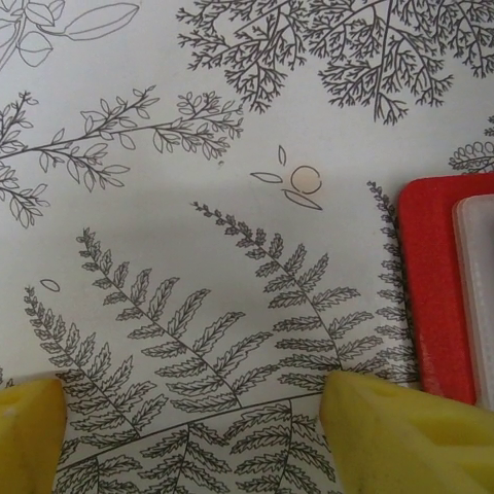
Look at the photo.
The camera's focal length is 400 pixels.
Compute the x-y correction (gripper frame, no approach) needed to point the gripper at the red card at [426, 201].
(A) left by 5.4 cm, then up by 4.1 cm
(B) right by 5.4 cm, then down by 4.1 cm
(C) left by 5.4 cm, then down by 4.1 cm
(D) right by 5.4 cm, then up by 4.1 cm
D

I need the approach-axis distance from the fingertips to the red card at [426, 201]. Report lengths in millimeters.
20 mm.

